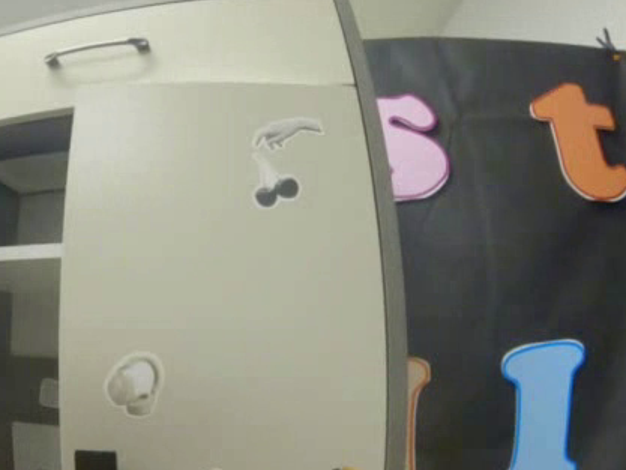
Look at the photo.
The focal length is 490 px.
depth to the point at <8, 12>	172.8 cm
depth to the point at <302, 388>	31.9 cm
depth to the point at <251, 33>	43.3 cm
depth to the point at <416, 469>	70.8 cm
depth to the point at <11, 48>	42.2 cm
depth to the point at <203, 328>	31.5 cm
